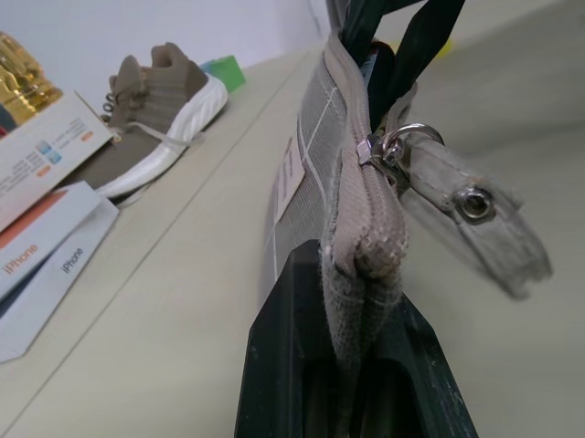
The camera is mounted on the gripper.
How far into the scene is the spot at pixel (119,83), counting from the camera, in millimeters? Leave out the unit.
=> 433
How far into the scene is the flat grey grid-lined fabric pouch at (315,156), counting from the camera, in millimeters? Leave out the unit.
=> 128
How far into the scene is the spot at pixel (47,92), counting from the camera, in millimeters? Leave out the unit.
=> 500
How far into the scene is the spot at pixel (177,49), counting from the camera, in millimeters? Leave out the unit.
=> 493
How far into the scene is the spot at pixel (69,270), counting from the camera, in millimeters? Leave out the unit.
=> 312
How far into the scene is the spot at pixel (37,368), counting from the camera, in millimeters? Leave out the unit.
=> 239
